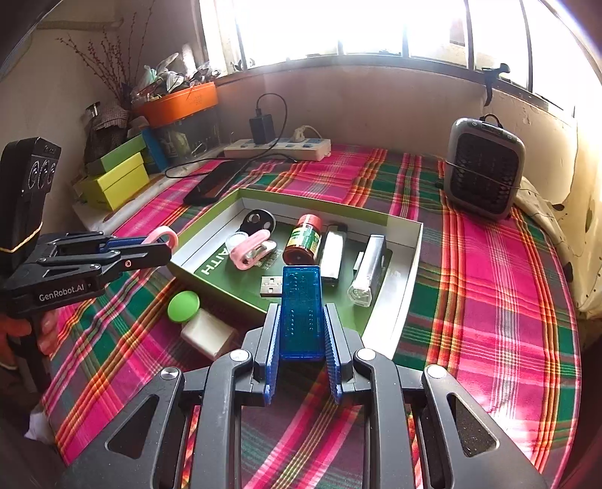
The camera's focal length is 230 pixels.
[request] How far away does the translucent blue USB dongle at (302,316) sit from the point where this was shot?
A. 6.4 centimetres
B. 11.6 centimetres
[reply] B
[request] Work out how far the white charger block at (209,333) is from the camera's viewpoint.
A. 26.2 centimetres
B. 16.7 centimetres
[reply] B
[request] Need the farther of point (111,335) and point (232,205) from the camera.
A. point (232,205)
B. point (111,335)
[reply] A
[request] Depth reading at point (417,142)?
A. 21.3 centimetres
B. 40.7 centimetres
C. 77.6 centimetres
D. 11.2 centimetres
[reply] B
[request] Tell me how far into the scene point (384,136) sits, measured from the camera.
A. 4.9 centimetres
B. 10.2 centimetres
C. 43.9 centimetres
D. 21.2 centimetres
[reply] C
[request] Point (377,110) and point (487,181): which one is nearer to the camera?
A. point (377,110)
B. point (487,181)
[reply] B
[request] Compute the depth of point (195,277) in camera coordinates.
A. 19.4 centimetres
B. 37.3 centimetres
[reply] A
